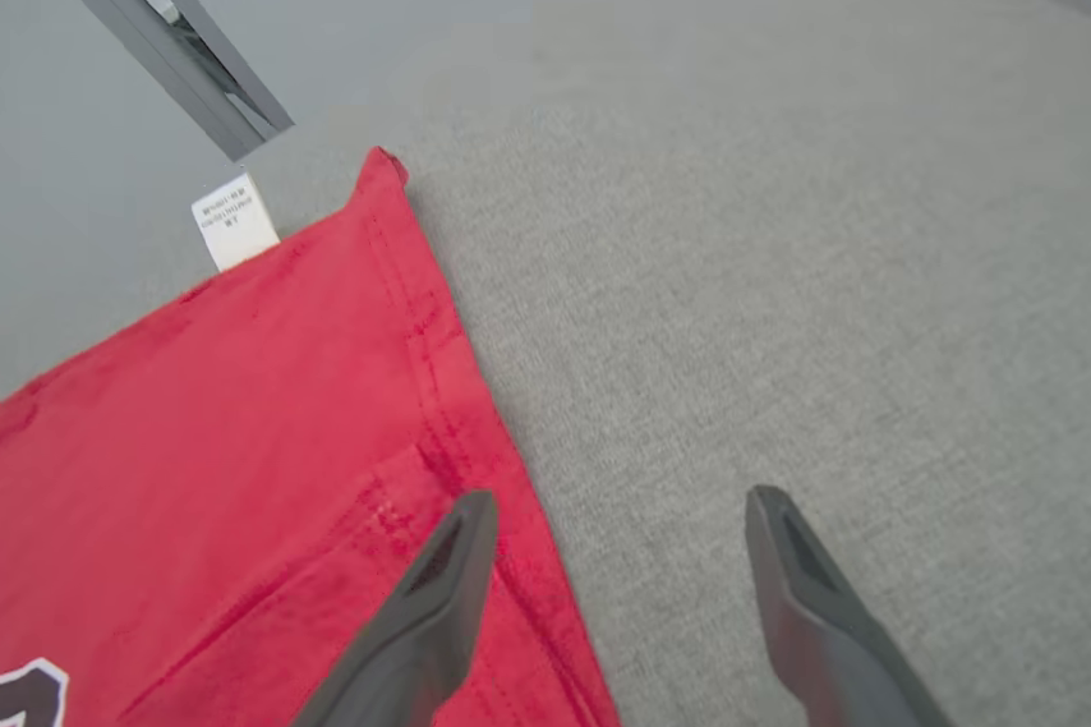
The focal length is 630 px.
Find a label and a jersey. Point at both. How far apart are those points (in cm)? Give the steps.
Label: at (235, 221), depth ~ 23.2 cm
Jersey: at (179, 452), depth ~ 19.3 cm
Offset across the image ~ 8.6 cm
Depth offset = 23.2 - 19.3 = 3.9 cm
Straight-line distance = sqrt(offset across the image**2 + depth offset**2) = sqrt(8.6**2 + 3.9**2) = 9.4 cm
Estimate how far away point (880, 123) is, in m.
0.18
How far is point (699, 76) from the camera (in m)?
0.22
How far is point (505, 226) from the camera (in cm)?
20.6
